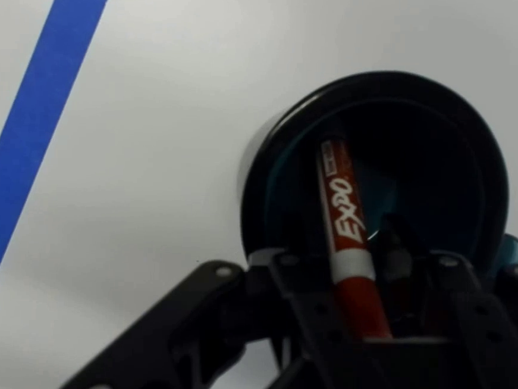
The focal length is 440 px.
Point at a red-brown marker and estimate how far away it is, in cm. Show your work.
Pixel: (356, 293)
Opposite edges: (328, 245), (367, 236)
Size in pixels = sqrt((367 - 328)^2 + (245 - 236)^2) = 40 px
True size: about 1.5 cm
Distance from the camera = focal length * true size / size in pixels = 440 * 1.5 / 40 = 16.5 cm
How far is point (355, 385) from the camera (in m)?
0.07
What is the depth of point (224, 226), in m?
0.25
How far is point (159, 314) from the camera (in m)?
0.10
